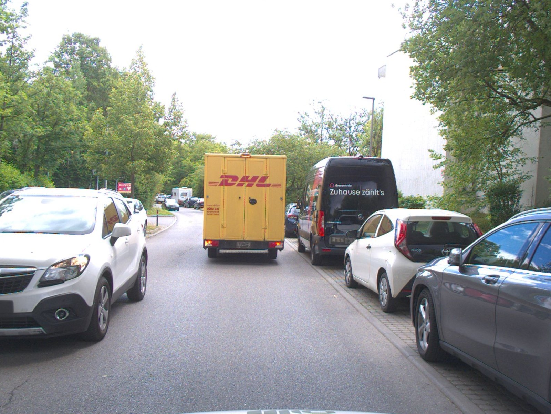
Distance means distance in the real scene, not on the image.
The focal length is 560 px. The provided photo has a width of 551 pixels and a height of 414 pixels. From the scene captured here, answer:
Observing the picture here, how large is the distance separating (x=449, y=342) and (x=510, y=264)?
124 centimetres

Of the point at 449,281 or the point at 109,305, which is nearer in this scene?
the point at 449,281

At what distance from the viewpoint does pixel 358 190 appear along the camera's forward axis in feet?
42.0

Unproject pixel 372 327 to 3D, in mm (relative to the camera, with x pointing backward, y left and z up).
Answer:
(-7210, -1254, -1483)

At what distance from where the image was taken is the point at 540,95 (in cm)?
1508

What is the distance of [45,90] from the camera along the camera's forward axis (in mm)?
27909

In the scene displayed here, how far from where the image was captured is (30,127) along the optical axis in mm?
28463

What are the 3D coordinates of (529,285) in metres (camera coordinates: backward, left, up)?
(-3.74, -1.69, -0.50)

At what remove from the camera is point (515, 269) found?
164 inches

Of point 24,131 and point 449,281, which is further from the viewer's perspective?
point 24,131

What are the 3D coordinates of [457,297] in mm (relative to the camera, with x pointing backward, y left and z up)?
(-4975, -1609, -762)

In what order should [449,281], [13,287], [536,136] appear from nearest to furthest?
[449,281], [13,287], [536,136]

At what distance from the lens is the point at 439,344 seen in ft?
17.5

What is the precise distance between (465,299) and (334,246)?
809 cm

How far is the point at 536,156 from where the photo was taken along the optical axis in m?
18.5

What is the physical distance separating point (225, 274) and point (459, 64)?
652 centimetres

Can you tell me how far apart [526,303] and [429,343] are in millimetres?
1967

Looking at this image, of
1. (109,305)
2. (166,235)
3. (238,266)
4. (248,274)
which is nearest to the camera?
(109,305)

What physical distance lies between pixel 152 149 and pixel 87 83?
21.3 meters

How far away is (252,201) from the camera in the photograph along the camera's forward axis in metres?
13.7

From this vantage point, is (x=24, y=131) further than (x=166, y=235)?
Yes

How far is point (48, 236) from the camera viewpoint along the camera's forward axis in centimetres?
630

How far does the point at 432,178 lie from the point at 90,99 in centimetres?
3586
